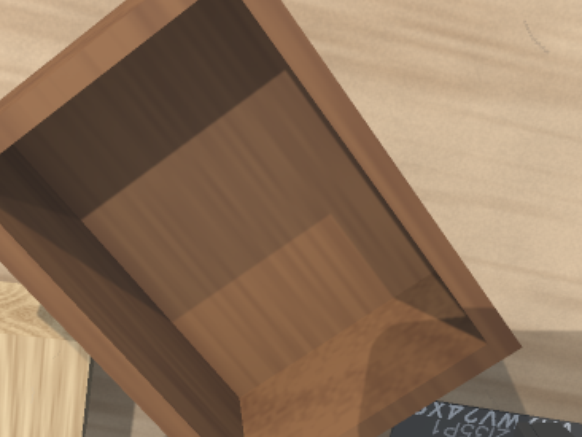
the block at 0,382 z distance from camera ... 16.2 cm.
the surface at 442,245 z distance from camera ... 14.9 cm.
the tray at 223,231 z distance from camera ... 17.7 cm.
